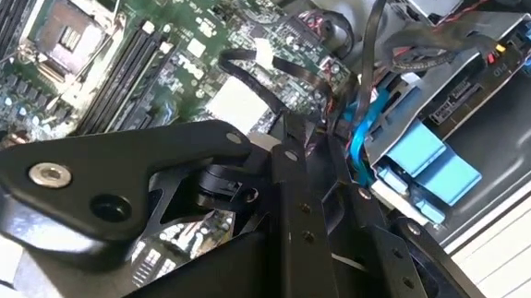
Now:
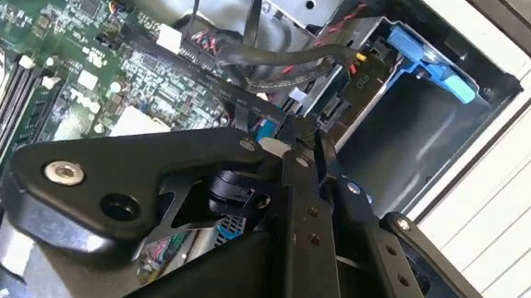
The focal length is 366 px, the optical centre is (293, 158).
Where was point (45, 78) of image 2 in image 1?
[163, 44]
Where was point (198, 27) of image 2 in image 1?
[304, 6]
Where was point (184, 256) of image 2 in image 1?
hidden
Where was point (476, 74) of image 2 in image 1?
out of view
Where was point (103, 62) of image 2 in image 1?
[213, 32]
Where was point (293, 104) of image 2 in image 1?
[398, 86]
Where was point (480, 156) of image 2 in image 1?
out of view
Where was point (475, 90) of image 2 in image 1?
out of view
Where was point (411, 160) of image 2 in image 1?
[512, 144]
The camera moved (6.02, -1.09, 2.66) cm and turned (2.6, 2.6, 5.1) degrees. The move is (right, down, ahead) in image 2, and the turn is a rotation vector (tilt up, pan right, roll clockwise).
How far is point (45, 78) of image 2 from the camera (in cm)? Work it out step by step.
In image 1: (163, 44)
Lens distortion: small
Without the rotation = (163, 44) rotated by (-2.6, -2.6, -5.1) degrees = (137, 73)
Parallax in x = 137 − 45 = 92 px
Pixels from centre = 137 − 293 = -156 px
Depth = (focal length × move right − pixels from centre × move ahead) / parallax = (366 × 6.02 − (-156) × 2.66) / 92 = (2203.32 − (-414.96)) / 92 = 2618.28 / 92 = 28.5 cm
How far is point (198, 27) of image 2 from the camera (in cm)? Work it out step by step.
In image 1: (304, 6)
Lens distortion: small
Without the rotation = (304, 6) rotated by (-2.6, -2.6, -5.1) degrees = (275, 25)
Parallax in x = 275 − 198 = 77 px
Pixels from centre = 275 − 293 = -18 px
Depth = (focal length × move right − pixels from centre × move ahead) / parallax = (366 × 6.02 − (-18) × 2.66) / 77 = (2203.32 − (-47.88)) / 77 = 2251.2 / 77 = 29.2 cm
